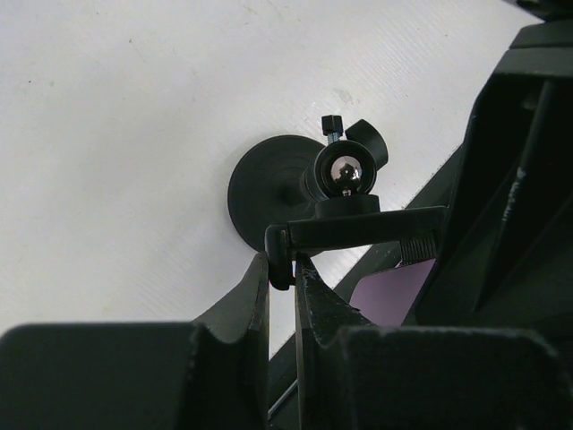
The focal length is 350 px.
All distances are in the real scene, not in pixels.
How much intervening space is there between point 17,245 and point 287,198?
0.757 feet

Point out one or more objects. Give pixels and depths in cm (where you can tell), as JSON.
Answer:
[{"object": "purple phone", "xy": [394, 294]}, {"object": "ball joint", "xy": [342, 173], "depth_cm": 17.2}]

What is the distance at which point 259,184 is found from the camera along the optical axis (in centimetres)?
30.9

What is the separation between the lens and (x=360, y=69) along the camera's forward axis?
0.327 meters

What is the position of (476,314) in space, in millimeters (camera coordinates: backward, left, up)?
(-76, -41, -20)

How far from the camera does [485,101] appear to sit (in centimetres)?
7.9

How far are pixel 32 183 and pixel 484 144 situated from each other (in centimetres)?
33.6

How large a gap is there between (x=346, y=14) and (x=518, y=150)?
0.302 m

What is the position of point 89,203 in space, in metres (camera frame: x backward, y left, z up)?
(-0.298, 0.170, 0.014)

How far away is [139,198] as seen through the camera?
30.3 cm

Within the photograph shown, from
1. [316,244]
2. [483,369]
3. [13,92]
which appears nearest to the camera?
[483,369]

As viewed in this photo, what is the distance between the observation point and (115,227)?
11.82 inches

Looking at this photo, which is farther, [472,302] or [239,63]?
[239,63]

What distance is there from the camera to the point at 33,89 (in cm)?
29.2

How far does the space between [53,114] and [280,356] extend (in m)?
0.288

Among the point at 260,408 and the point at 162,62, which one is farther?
the point at 162,62

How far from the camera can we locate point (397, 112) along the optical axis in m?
0.331

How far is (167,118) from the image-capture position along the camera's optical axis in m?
0.306
